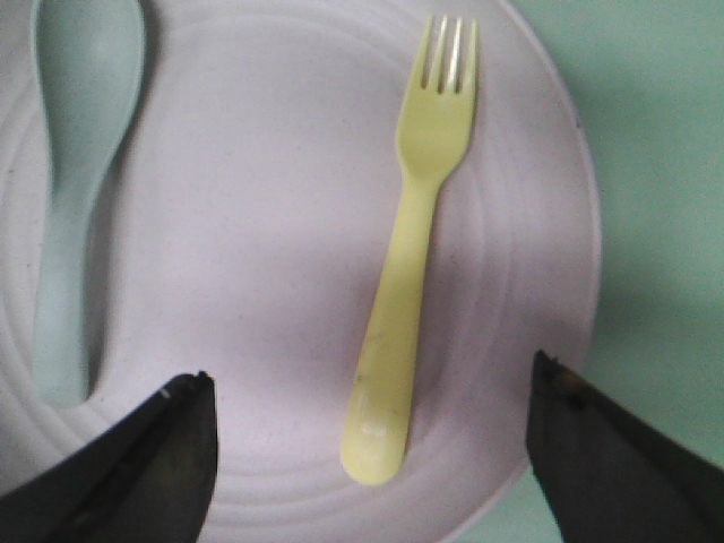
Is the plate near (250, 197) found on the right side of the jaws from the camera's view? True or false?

false

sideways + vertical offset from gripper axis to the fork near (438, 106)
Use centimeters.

right by 2.4 cm, up by 5.2 cm

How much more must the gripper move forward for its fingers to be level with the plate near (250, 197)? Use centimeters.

9.7 cm

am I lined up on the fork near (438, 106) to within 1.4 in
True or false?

false

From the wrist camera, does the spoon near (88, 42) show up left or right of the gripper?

left

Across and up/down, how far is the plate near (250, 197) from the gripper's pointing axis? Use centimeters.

left by 4.3 cm, up by 2.1 cm

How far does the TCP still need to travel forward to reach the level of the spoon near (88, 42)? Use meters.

0.118 m

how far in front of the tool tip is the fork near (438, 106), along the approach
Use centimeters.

10.0 cm

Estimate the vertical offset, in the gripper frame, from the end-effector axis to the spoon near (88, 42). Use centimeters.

up by 7.3 cm

